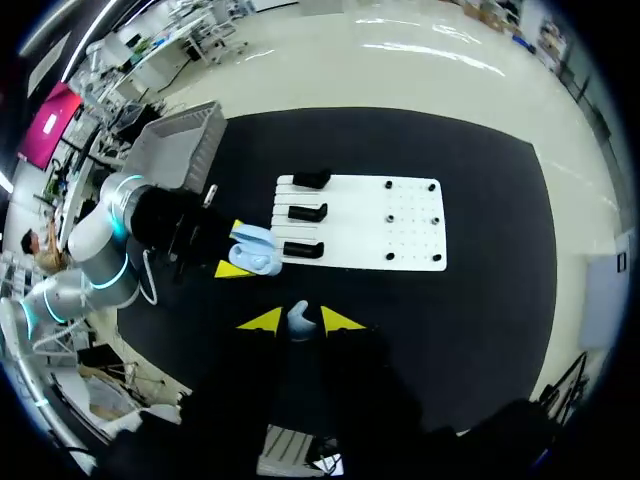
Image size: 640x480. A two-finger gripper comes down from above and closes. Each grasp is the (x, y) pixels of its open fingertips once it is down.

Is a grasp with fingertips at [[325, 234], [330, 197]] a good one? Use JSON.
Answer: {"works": true}

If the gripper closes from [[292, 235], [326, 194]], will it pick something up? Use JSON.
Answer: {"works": false, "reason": "blocked"}

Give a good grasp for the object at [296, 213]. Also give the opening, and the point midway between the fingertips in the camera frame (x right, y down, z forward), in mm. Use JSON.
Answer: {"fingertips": [[308, 228], [310, 204]], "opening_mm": 40, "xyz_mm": [2, -29, 344]}

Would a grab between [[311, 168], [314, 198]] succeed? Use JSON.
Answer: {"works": true}

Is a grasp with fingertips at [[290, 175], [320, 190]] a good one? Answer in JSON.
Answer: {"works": false, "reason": "finger_hits_object"}

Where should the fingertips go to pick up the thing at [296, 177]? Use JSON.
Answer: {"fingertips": [[313, 171], [313, 195]]}

